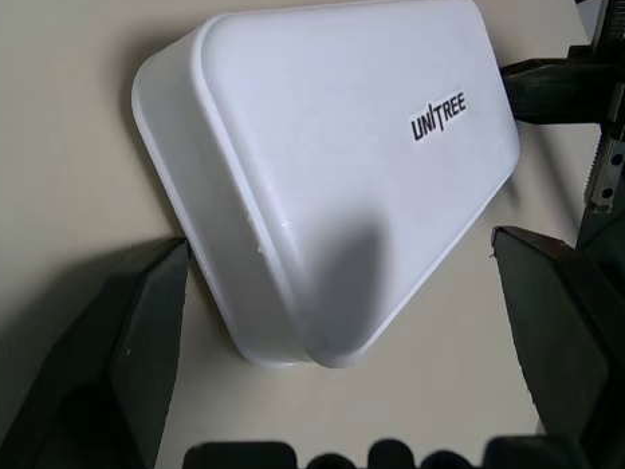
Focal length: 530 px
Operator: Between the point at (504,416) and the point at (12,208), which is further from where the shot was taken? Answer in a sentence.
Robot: That's the point at (504,416).
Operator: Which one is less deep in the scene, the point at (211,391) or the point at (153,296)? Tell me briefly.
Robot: The point at (153,296).
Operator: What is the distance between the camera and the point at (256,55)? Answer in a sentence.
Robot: It's roughly 11.8cm from the lens.
